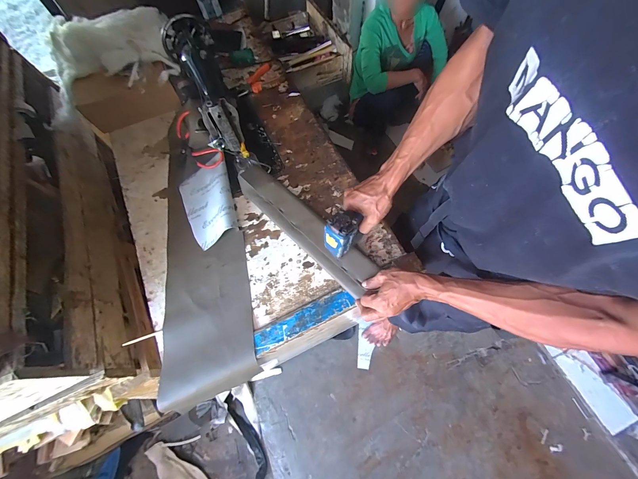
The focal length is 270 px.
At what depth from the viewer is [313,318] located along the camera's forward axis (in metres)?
0.57

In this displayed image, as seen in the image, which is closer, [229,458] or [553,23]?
[553,23]

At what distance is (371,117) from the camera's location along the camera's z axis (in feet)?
4.94

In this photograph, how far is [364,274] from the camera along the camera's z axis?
1.891 ft

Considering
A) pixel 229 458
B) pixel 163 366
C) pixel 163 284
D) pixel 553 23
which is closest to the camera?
pixel 553 23

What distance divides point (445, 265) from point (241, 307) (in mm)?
450

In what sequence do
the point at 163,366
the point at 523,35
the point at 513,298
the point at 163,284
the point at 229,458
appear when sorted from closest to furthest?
the point at 523,35
the point at 513,298
the point at 163,366
the point at 163,284
the point at 229,458

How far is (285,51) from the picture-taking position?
3.381ft

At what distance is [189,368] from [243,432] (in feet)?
2.83

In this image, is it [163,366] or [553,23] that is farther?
[163,366]

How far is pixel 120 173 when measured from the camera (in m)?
0.75

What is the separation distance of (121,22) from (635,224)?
1074 mm

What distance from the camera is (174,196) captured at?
721 millimetres

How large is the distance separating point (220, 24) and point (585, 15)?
106.6 cm

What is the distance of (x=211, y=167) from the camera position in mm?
735

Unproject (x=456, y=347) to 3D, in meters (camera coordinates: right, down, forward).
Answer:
(0.588, 0.464, 1.164)

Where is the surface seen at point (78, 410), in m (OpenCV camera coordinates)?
(-0.702, 0.500, 0.795)

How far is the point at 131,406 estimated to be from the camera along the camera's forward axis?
35.43 inches

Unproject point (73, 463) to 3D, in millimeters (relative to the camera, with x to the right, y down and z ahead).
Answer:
(-893, 814, 988)

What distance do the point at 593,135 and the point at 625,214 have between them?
56 millimetres

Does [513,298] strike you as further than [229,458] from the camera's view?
No

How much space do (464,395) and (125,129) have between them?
1513 millimetres

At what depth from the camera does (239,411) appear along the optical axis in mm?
1195
